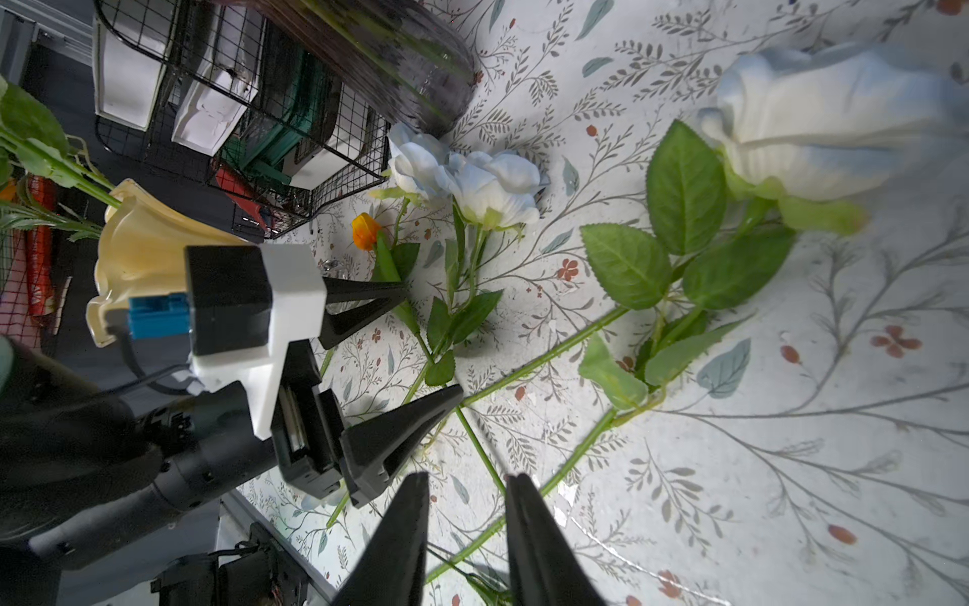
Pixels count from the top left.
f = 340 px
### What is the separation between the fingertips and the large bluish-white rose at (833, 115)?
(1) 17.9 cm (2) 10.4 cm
(1)

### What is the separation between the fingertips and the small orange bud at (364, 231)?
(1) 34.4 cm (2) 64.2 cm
(1)

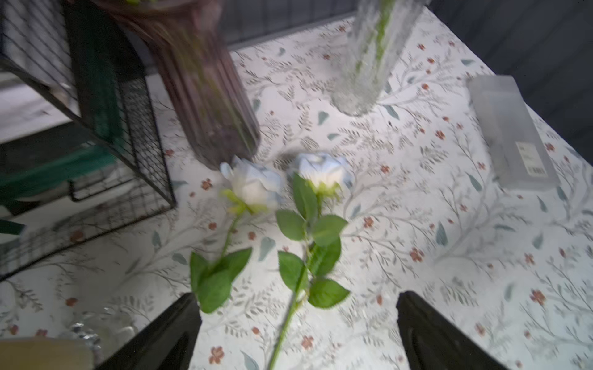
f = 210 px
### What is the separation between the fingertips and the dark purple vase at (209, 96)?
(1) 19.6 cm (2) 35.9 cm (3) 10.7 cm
(1)

